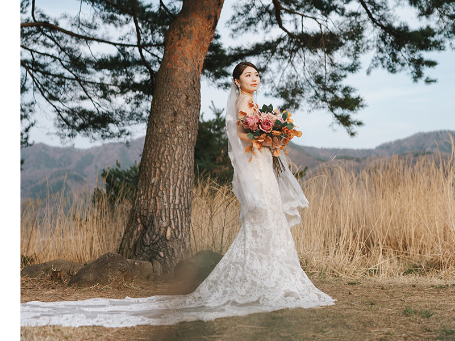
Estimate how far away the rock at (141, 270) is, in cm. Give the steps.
Endpoints: (127, 260), (153, 275)
Real span ~ 27.8 cm
Apparent span = sqrt((153 - 127)**2 + (275 - 260)**2) = 30 px
Focal length ~ 570 px
Depth = focal length * real span / apparent span = 570 * 27.8 / 30 = 528.2 cm
